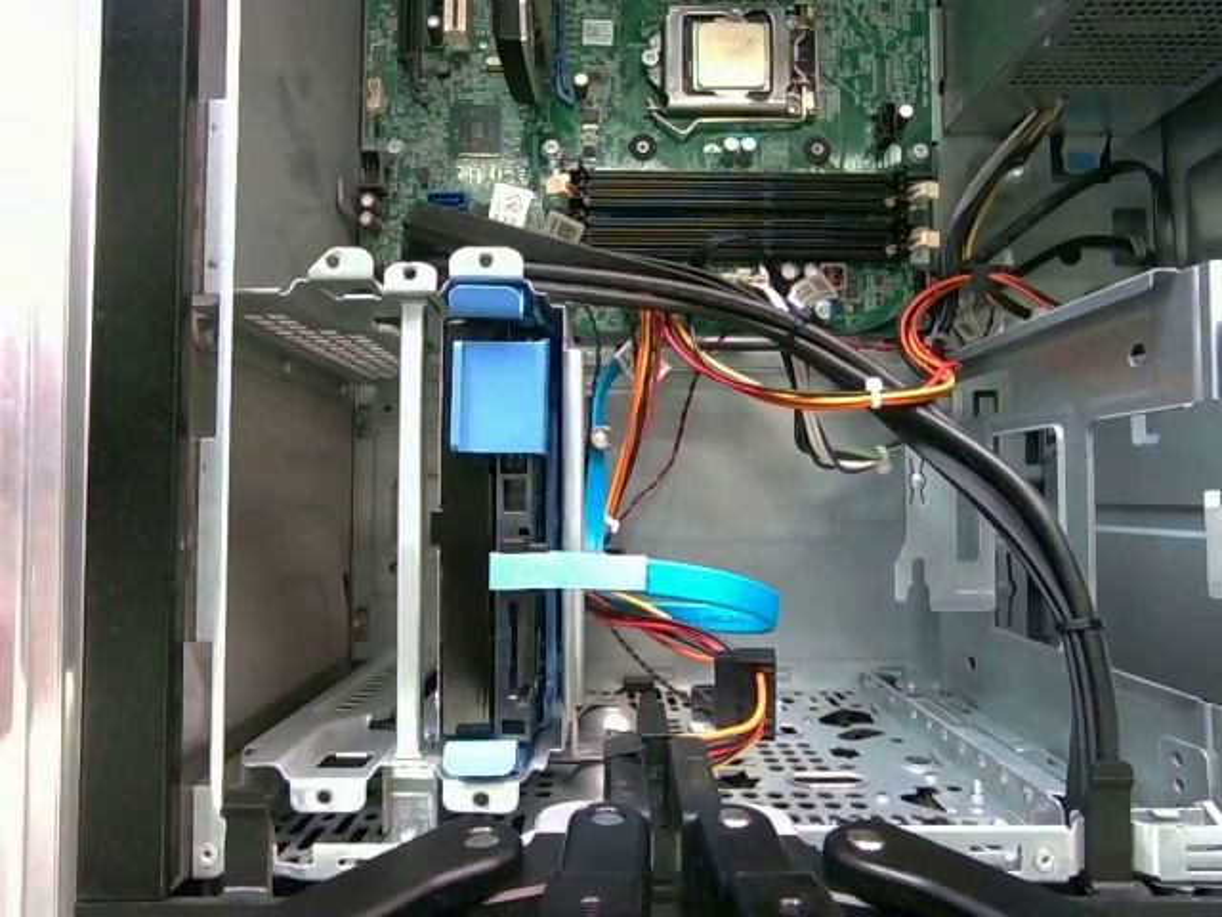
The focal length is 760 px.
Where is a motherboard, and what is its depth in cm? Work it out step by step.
Location: (711, 132)
Endpoints: (363, 168), (934, 168)
Size in the image = 934 - 363 = 571 px
Actual size ≈ 24.1 cm
Distance = focal length * actual size / size in the image = 760 * 24.1 / 571 = 32.1 cm
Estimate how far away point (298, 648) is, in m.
0.25
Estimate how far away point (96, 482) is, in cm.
15.8
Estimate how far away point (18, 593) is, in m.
0.15
